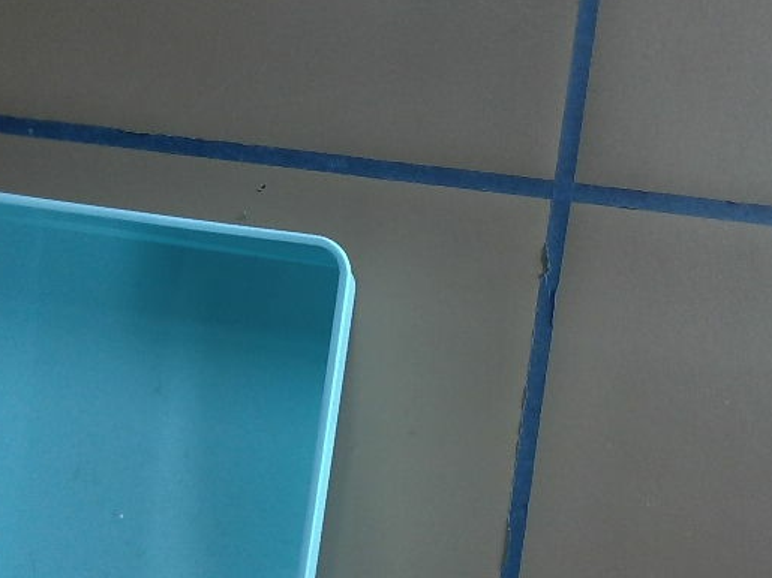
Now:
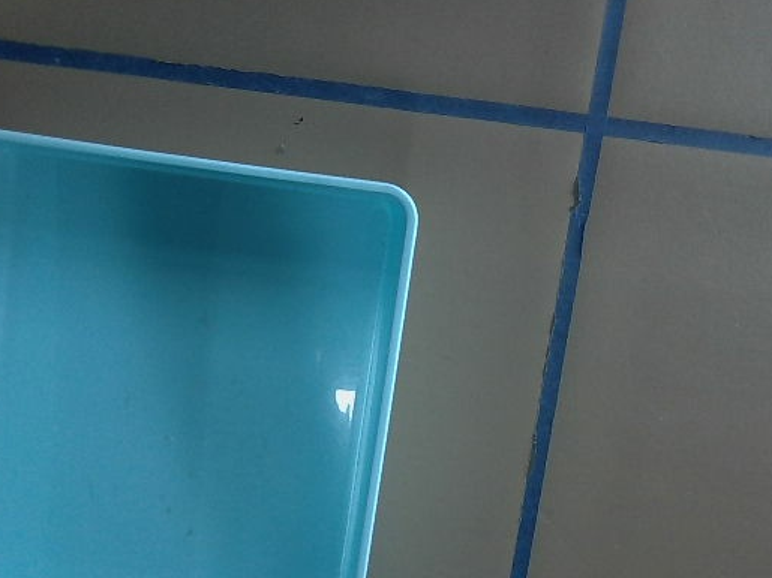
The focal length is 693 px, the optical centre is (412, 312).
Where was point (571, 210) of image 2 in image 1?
[541, 277]
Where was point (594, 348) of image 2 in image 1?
[570, 424]
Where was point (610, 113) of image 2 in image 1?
[577, 179]
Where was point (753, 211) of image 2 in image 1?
[735, 280]
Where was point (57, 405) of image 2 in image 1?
[6, 476]
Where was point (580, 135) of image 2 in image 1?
[547, 201]
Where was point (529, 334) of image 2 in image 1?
[500, 409]
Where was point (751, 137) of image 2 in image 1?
[728, 202]
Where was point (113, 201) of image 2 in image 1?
[74, 267]
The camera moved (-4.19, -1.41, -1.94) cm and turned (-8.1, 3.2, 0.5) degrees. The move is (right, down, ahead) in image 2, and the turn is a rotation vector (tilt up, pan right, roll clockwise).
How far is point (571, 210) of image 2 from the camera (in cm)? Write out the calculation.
In image 1: (541, 277)
Lens distortion: small
Without the rotation = (541, 277) rotated by (8.1, -3.2, -0.5) degrees = (502, 177)
Disparity in x = 502 - 571 = -69 px
Pixels from centre = 502 - 412 = 90 px
Depth = (focal length · move right - pixels from centre · move ahead) / disparity = (693 · (-4.19) - 90 · (-1.94)) / (-69) = (-2903.67 - (-174.6)) / (-69) = -2729.07 / (-69) = 39.6 cm
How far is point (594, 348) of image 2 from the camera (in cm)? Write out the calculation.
In image 1: (570, 424)
Lens distortion: small
Without the rotation = (570, 424) rotated by (8.1, -3.2, -0.5) degrees = (529, 323)
Disparity in x = 529 - 594 = -65 px
Pixels from centre = 529 - 412 = 117 px
Depth = (focal length · move right - pixels from centre · move ahead) / disparity = (693 · (-4.19) - 117 · (-1.94)) / (-65) = (-2903.67 - (-226.98)) / (-65) = -2676.69 / (-65) = 41.2 cm
